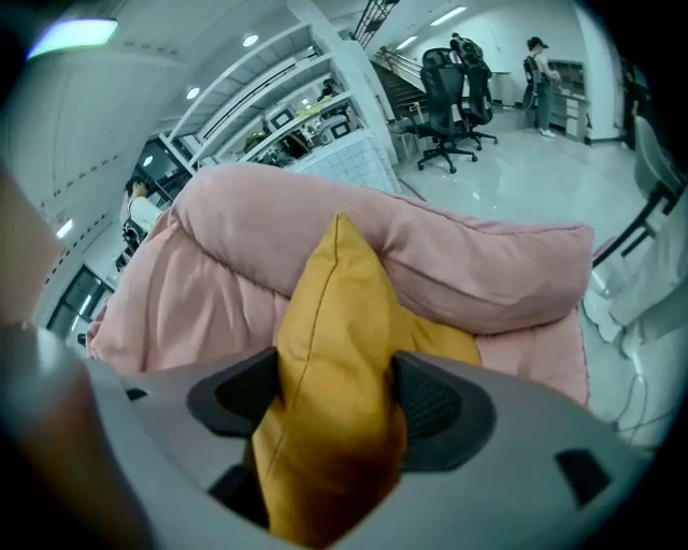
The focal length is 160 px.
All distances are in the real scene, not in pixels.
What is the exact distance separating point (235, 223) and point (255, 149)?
180.9 centimetres

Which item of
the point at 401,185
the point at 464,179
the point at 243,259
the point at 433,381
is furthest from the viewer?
the point at 401,185

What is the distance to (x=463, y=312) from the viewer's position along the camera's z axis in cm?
18.8

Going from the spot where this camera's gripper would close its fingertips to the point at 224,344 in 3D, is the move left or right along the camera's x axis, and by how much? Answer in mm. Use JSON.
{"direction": "left", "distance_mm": 122}

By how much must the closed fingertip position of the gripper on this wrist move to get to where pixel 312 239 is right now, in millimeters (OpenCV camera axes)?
(-20, -94, 81)

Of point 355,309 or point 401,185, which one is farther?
point 401,185

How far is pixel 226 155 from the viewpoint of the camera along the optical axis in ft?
5.216

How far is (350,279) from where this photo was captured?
8.8 cm

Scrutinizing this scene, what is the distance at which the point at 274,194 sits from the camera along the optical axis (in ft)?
0.596

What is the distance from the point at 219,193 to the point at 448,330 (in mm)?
377

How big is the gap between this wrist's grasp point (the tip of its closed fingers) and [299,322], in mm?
37

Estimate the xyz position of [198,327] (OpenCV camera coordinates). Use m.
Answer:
(-0.153, 0.060, 0.145)

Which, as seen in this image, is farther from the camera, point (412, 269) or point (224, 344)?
point (412, 269)

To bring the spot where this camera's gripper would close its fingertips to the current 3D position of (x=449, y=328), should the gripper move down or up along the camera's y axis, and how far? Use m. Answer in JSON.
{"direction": "down", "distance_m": 0.030}

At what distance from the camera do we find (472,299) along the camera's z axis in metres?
0.175

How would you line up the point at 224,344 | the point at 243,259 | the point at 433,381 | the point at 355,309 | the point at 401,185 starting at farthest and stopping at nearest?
the point at 401,185 → the point at 243,259 → the point at 224,344 → the point at 355,309 → the point at 433,381

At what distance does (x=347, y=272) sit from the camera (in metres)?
0.089

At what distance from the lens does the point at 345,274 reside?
0.089m

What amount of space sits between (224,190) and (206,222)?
4.8 centimetres

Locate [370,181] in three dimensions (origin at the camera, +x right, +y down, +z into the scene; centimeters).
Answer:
(22.2, -59.5, 94.2)

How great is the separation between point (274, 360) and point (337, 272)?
0.059m

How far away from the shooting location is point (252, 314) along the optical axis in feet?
0.644

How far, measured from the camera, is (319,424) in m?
0.064

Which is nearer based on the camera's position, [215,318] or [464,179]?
[215,318]

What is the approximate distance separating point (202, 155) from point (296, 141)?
1.161 metres

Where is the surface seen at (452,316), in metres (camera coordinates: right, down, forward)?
(0.165, 0.060, 0.198)

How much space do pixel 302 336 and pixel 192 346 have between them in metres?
0.153
